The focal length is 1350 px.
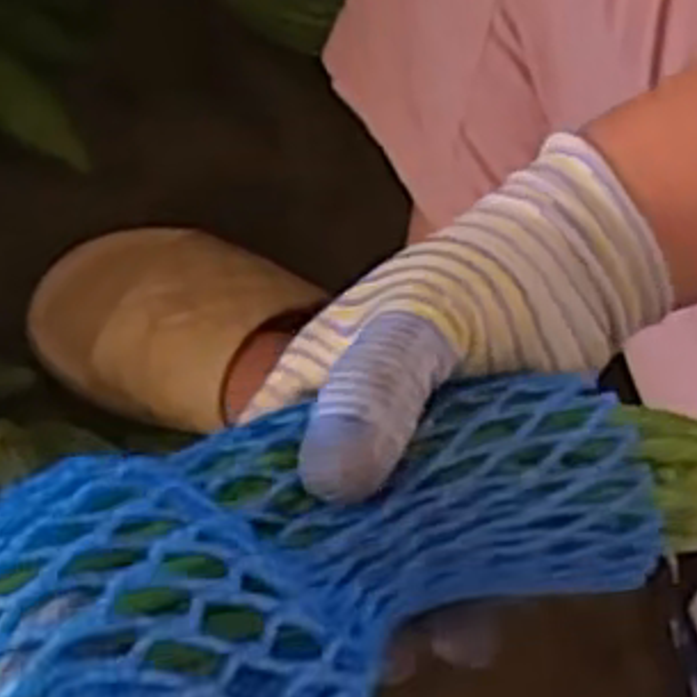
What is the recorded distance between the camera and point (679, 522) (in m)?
0.347

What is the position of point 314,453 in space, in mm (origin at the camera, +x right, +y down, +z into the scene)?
(-8, 24, 320)

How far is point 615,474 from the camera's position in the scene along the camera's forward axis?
34.1 centimetres

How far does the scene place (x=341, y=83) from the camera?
1.917ft

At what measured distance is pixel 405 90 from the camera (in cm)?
54.8

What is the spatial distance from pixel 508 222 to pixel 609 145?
0.042m

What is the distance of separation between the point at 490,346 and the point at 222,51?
0.439 m

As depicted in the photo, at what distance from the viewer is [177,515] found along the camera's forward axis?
28.8 centimetres

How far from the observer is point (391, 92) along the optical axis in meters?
0.554

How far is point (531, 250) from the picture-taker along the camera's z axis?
369mm

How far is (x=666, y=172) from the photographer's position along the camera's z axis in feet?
1.259

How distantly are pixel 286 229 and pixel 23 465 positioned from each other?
0.642ft

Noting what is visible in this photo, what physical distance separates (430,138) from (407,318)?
0.221m

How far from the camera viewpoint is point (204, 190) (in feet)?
2.474

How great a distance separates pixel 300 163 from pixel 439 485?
16.75 inches

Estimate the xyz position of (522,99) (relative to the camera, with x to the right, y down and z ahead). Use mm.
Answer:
(67, -96, 511)

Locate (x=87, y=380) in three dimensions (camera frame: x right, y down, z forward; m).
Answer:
(-0.131, 0.015, 0.683)

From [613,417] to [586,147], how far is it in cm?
8.1
